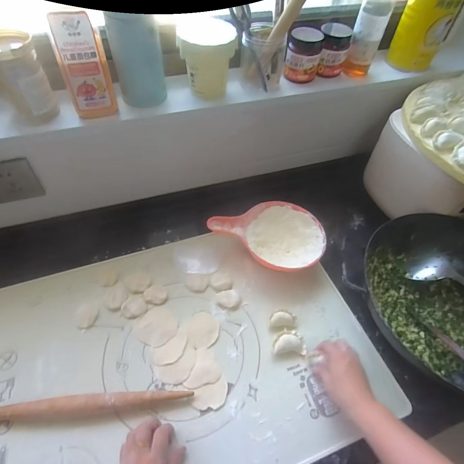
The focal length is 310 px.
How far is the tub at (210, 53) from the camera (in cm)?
59.4
